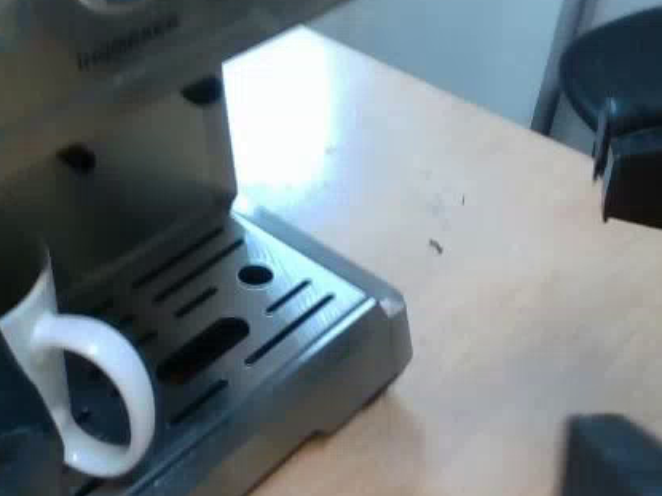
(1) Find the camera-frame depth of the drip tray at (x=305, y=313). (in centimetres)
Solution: 47.7cm from the camera.
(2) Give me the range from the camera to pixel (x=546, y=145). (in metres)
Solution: Estimated at 0.714m.
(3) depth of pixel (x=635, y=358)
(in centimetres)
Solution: I'd estimate 55.2cm.
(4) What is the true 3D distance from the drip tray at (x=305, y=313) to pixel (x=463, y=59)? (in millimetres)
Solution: Looks like 920mm.
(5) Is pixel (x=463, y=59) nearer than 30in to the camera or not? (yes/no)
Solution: no
